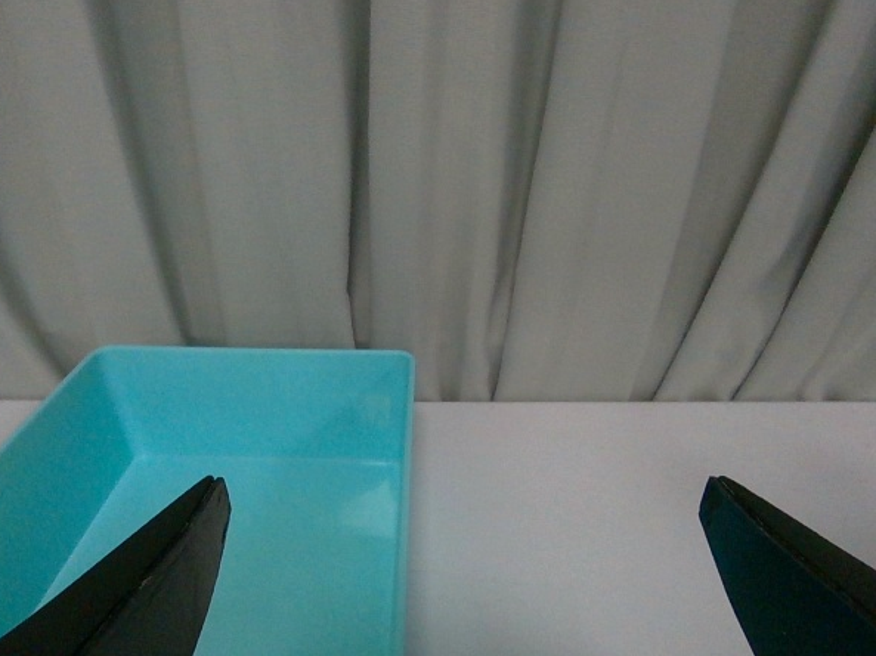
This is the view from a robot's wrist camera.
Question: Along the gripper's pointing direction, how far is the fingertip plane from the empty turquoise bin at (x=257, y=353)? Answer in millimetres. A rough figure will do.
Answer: Around 298 mm

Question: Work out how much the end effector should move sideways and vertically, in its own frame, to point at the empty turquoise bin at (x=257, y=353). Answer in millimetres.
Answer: 114 mm left, then 144 mm down

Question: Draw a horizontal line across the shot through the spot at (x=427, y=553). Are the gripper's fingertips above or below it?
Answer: Above

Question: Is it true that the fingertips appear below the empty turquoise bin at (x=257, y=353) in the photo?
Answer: Yes

